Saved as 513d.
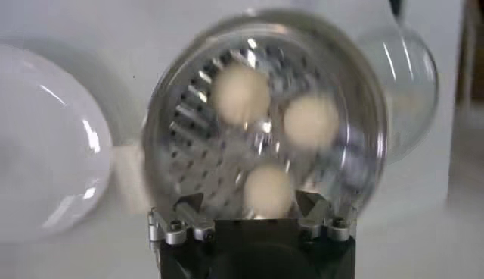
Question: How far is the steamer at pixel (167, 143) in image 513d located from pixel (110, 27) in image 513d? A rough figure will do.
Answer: 24 centimetres.

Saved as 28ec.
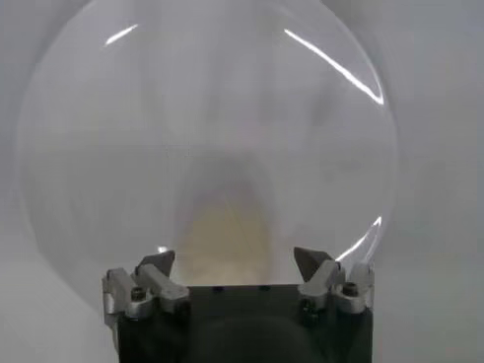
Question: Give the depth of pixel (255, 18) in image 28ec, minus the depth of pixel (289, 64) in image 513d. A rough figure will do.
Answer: -6 centimetres.

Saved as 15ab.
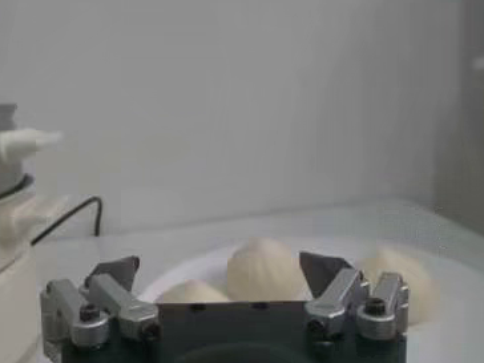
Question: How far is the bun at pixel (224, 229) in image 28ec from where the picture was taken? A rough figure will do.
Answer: 29 centimetres.

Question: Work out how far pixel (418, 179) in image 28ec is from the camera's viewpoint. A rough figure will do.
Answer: 31 centimetres.

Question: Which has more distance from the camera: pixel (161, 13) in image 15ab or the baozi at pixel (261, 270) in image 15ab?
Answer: Pixel (161, 13) in image 15ab.

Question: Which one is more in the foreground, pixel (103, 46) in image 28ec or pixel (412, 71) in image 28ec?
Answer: Pixel (103, 46) in image 28ec.

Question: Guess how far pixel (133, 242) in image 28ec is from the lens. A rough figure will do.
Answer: 28 centimetres.

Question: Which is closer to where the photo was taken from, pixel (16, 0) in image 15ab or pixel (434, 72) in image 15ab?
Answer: Pixel (16, 0) in image 15ab.

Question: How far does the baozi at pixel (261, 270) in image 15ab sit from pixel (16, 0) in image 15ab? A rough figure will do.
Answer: 52 centimetres.

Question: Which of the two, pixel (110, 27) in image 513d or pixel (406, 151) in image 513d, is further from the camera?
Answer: Pixel (406, 151) in image 513d.

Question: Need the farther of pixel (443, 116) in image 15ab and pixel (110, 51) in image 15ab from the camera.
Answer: Pixel (443, 116) in image 15ab.

